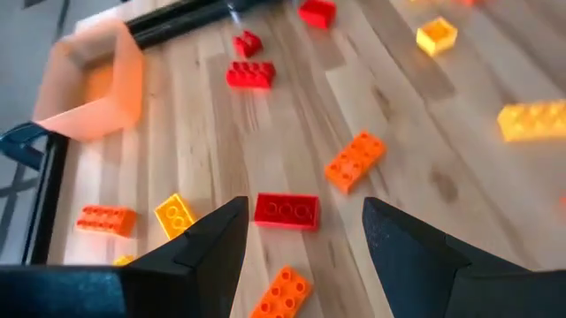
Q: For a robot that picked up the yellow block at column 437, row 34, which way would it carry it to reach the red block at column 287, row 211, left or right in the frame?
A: left
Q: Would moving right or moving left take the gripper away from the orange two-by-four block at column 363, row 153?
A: left
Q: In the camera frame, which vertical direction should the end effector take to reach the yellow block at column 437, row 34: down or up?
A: up
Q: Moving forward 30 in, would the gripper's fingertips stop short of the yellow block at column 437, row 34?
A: nope
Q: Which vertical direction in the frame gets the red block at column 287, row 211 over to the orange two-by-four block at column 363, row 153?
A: up
